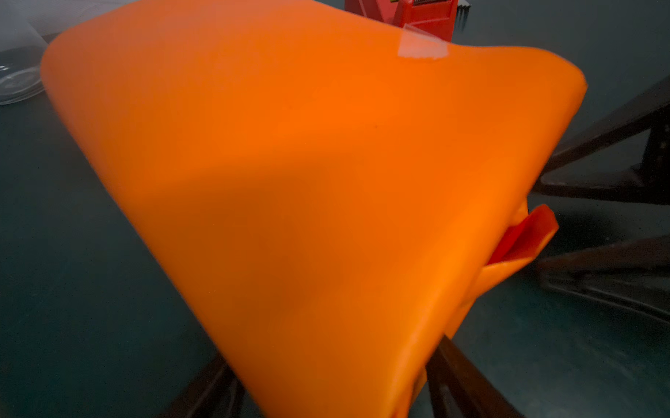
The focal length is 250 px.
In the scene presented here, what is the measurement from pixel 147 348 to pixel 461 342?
0.515ft

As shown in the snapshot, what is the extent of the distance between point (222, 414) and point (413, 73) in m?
0.120

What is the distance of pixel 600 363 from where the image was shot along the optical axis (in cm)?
11.5

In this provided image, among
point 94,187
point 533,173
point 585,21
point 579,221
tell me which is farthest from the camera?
point 585,21

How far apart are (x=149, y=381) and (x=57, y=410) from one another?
39mm

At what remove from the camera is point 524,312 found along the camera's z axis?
128 mm

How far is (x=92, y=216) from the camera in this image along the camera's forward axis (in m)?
0.169

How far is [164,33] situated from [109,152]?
6.0 centimetres

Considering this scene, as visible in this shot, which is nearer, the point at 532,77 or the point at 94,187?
the point at 532,77

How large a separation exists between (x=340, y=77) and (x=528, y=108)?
0.057m

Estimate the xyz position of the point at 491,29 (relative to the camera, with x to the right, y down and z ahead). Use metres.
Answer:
(0.187, -0.201, 0.287)

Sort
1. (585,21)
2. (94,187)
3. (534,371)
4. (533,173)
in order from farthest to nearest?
(585,21) → (94,187) → (534,371) → (533,173)

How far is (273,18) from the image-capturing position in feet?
0.346

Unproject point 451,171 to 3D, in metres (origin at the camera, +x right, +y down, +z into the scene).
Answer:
(0.029, -0.009, 0.061)

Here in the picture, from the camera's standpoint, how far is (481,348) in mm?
120

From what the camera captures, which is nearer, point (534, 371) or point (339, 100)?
point (339, 100)

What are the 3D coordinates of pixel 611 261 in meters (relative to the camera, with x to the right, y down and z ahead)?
(0.105, 0.019, 0.093)

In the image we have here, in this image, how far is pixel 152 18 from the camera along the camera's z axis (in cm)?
11.1

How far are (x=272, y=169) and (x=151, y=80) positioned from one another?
0.064 meters

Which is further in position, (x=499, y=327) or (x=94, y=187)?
(x=94, y=187)

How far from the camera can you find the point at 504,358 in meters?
0.118

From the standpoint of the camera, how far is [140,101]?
0.085 meters

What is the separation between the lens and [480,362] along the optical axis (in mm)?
118
